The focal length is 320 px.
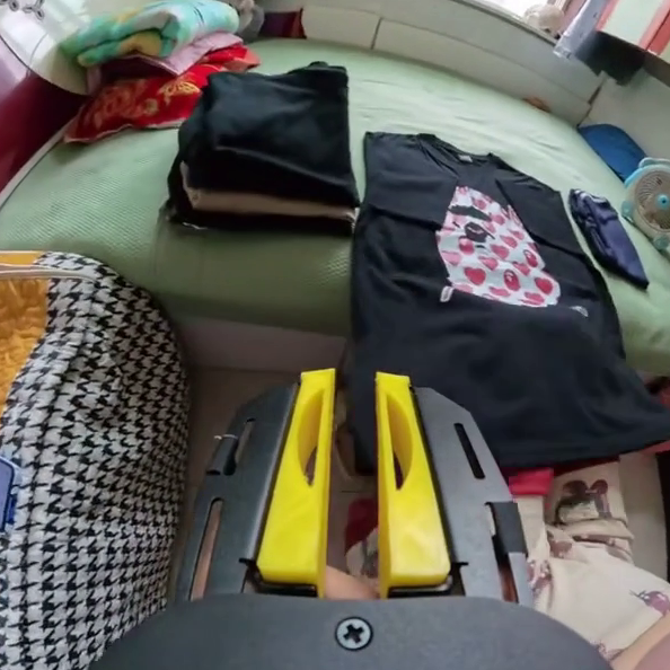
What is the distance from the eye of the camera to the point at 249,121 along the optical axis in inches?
15.34

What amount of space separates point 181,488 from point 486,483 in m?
0.739

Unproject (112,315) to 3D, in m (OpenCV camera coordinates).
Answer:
(-0.345, -0.044, 0.431)

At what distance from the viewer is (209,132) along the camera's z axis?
0.349m

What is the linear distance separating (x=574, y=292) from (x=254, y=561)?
27.12 inches

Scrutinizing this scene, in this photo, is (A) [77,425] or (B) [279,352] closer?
(A) [77,425]

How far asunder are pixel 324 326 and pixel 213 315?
0.193 m

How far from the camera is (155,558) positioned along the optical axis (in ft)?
1.418

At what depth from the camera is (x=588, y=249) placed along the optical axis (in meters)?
0.599

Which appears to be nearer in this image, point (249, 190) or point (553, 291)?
point (249, 190)

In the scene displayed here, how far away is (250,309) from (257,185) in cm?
19.1

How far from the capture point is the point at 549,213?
0.632 m

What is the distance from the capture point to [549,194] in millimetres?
674

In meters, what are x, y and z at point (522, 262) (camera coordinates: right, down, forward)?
(0.343, -0.148, 0.526)

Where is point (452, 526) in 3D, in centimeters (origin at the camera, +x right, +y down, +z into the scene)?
(2.8, 4.4, 6.2)

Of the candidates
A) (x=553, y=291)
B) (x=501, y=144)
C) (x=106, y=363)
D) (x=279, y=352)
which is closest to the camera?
(x=106, y=363)

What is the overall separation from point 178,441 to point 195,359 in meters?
0.222

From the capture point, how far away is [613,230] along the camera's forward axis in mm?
645

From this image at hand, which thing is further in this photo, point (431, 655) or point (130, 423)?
point (130, 423)

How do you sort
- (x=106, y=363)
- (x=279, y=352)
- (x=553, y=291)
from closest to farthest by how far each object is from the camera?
1. (x=106, y=363)
2. (x=553, y=291)
3. (x=279, y=352)

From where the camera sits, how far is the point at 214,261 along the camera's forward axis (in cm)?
45.8

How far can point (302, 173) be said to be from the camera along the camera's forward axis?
423 millimetres

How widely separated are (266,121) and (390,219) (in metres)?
0.254
